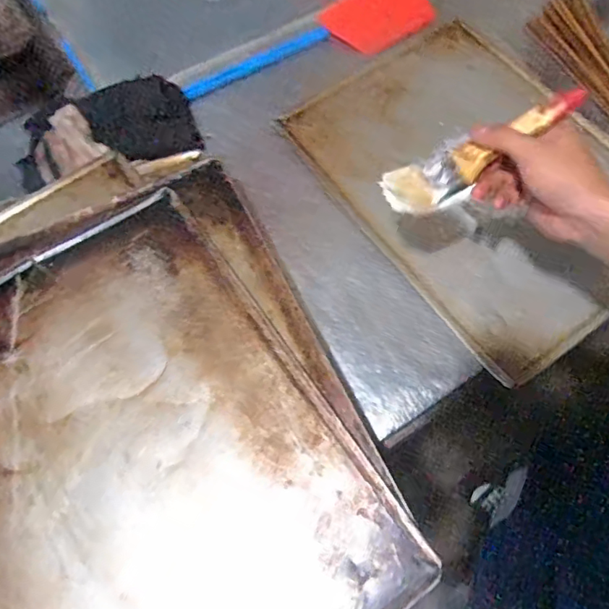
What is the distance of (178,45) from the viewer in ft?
2.304

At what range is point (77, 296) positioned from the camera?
528 mm

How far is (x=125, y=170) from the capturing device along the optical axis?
0.595 m

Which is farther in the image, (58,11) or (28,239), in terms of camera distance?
(58,11)

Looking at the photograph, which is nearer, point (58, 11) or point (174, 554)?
point (174, 554)

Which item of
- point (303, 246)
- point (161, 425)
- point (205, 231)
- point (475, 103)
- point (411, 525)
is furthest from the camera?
point (475, 103)

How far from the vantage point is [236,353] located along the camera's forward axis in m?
0.488

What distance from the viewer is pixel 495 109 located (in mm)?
669

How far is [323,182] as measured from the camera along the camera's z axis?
0.631 metres

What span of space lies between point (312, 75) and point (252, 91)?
0.084m

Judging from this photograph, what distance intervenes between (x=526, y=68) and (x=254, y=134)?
1.261 ft

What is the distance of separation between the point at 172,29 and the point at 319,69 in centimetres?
19.5

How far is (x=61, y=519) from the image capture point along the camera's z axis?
1.450 feet

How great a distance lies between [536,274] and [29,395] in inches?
20.52

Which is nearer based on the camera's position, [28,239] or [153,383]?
[153,383]

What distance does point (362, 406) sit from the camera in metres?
0.518

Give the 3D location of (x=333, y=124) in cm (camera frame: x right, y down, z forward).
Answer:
(3.9, -23.7, 67.6)

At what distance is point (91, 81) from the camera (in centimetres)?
70.1

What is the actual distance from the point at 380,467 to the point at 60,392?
29.0 centimetres

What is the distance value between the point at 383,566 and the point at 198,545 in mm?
149

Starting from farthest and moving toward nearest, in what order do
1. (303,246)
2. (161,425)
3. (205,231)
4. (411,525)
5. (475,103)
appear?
1. (475,103)
2. (303,246)
3. (205,231)
4. (161,425)
5. (411,525)

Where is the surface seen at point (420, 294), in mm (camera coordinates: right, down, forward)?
(129, -12, 566)

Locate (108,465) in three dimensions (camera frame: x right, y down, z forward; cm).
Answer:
(-16.2, 13.5, 45.7)
